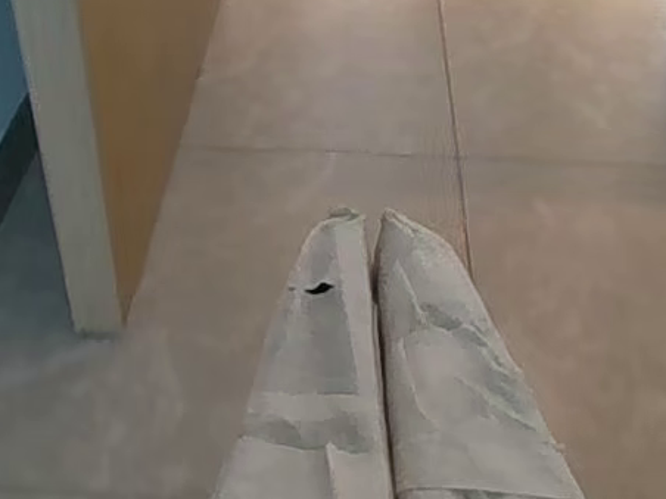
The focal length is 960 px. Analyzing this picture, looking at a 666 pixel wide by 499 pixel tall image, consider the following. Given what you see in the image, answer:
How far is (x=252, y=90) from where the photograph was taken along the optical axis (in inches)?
61.40

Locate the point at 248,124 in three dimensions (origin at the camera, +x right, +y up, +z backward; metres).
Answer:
(-0.132, 0.191, -1.477)

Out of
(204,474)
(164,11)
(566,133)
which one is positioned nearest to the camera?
(204,474)

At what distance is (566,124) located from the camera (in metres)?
1.512

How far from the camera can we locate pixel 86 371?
1.051 meters

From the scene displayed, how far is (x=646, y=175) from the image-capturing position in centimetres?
140.9

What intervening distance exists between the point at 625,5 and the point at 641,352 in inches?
38.14

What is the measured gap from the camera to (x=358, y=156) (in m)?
1.414

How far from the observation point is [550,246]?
1.267 metres

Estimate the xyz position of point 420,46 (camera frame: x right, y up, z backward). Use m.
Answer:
(0.151, 0.353, -1.702)

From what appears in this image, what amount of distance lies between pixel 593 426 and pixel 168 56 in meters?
0.729

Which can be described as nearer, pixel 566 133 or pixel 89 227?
pixel 89 227

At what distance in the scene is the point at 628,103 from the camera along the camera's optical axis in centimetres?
157.0

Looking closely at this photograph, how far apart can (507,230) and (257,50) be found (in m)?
0.611

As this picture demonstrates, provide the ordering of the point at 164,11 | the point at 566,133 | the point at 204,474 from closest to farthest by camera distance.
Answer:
the point at 204,474, the point at 164,11, the point at 566,133

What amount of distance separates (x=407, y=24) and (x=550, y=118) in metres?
0.374

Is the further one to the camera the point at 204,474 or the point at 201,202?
the point at 201,202

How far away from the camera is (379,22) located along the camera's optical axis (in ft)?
5.810

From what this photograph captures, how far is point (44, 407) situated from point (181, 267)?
27.2cm

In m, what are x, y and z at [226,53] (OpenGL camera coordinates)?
(-0.186, 0.336, -1.659)

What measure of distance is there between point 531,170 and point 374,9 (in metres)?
0.569

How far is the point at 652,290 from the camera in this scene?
1206 millimetres

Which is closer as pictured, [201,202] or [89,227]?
[89,227]
